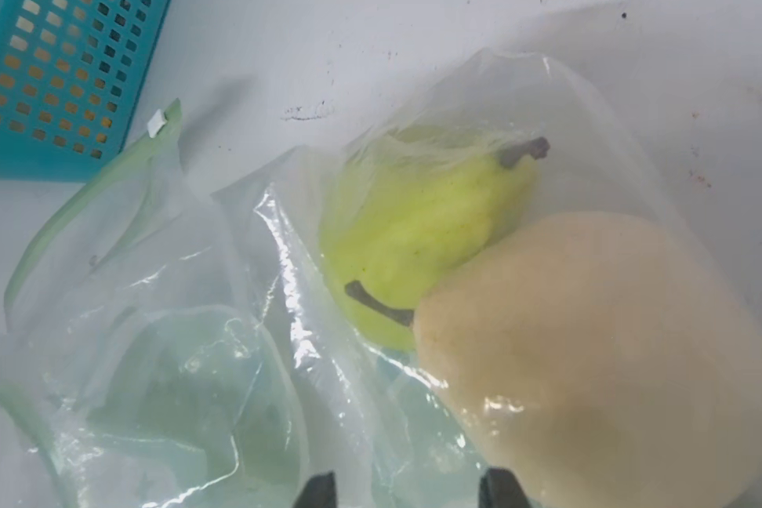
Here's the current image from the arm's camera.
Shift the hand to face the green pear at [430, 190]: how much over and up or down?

Getting the TCP in line with the green pear at [430, 190] takes 0.6 inches right and 0.6 inches up.

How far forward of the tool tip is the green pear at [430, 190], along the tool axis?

The green pear at [430, 190] lies ahead of the gripper tips, along the gripper axis, by 3.3 inches.

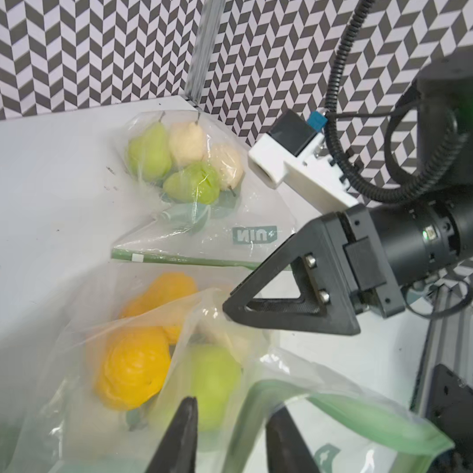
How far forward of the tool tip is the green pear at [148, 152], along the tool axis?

The green pear at [148, 152] lies ahead of the gripper tips, along the gripper axis, by 14.9 inches.

